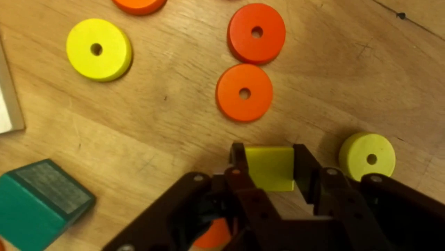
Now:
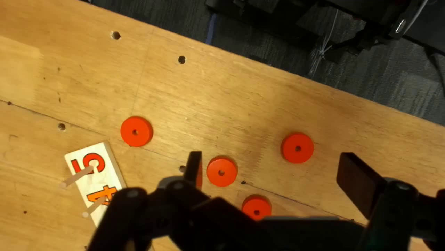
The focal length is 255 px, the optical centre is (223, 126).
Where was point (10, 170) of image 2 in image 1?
out of view
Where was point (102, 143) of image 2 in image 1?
out of view
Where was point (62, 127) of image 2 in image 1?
out of view
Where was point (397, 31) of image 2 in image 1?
out of view
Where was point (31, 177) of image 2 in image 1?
out of view
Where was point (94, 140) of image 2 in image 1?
out of view
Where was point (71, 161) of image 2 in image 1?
out of view
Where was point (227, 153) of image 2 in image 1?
out of view
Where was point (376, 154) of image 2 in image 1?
out of view
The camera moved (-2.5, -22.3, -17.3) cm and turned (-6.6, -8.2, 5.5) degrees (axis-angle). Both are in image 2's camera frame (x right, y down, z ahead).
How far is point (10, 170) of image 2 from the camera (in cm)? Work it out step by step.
Match in image 1: out of view, so can't triangulate
Depth: about 33.1 cm
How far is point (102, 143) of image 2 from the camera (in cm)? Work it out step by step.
Match in image 1: out of view, so can't triangulate
Depth: about 30.5 cm
